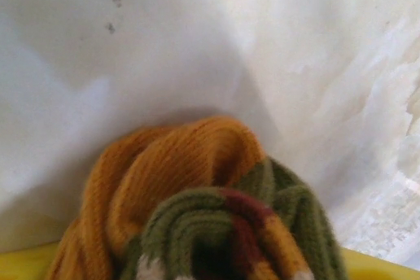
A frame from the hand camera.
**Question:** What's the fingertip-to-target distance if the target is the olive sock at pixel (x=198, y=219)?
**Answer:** about 3.8 cm

